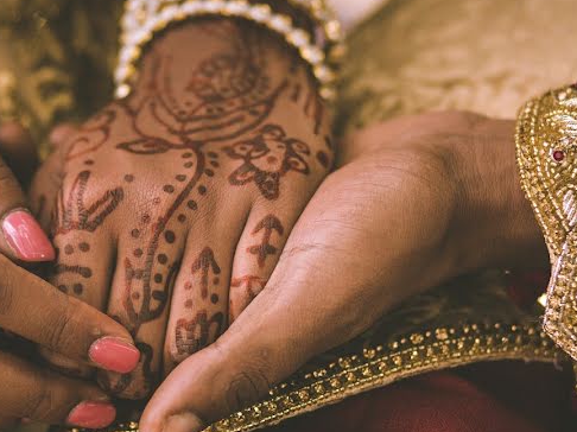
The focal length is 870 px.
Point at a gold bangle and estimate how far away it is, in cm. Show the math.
Pixel: (227, 12)
Opposite edges: (130, 40), (322, 50)
Apparent span = sqrt((322 - 130)^2 + (50 - 40)^2) = 192 px
True span ≈ 6.4 cm
Depth = focal length * true span / apparent span = 870 * 6.4 / 192 = 29.0 cm
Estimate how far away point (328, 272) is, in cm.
20.7
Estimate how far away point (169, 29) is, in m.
0.289
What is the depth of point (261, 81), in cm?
26.7
